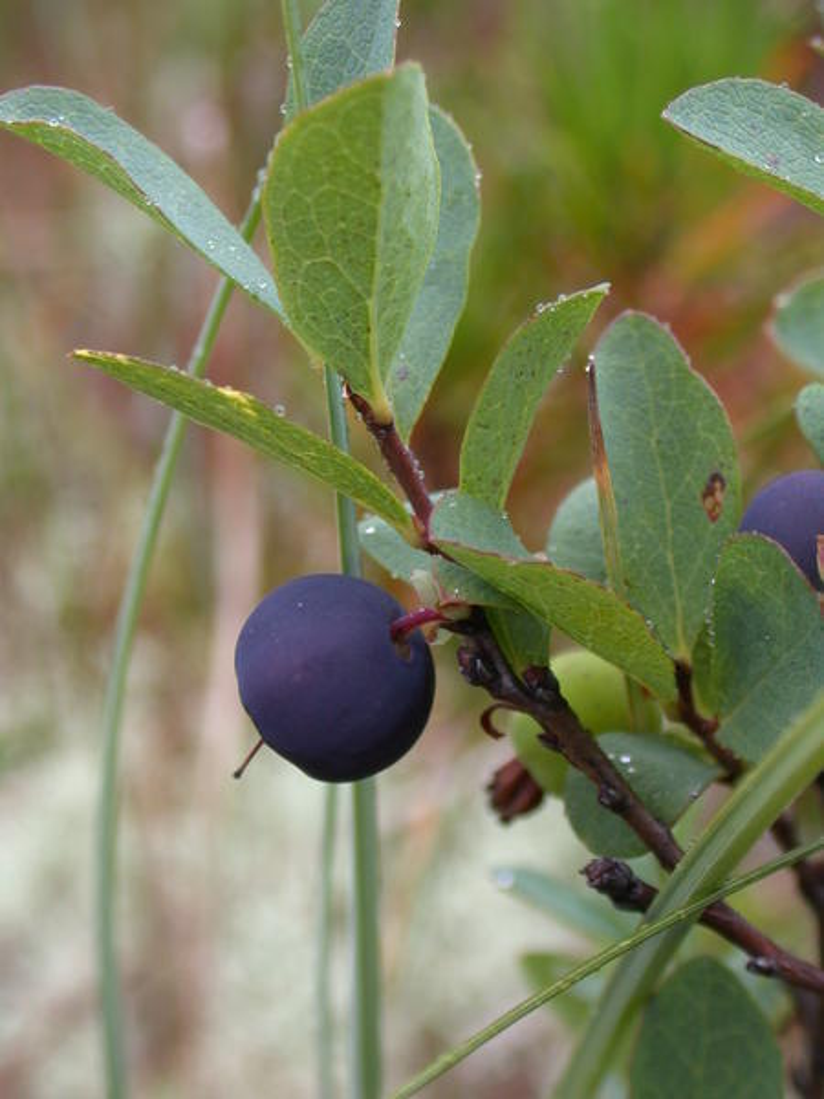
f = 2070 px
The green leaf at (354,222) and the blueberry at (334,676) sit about 0.020 meters from each other.
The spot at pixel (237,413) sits 0.084 meters from the camera.
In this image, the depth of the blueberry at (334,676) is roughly 0.091 meters.
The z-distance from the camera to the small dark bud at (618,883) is 0.096 meters.
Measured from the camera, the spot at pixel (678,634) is 0.097 meters away.
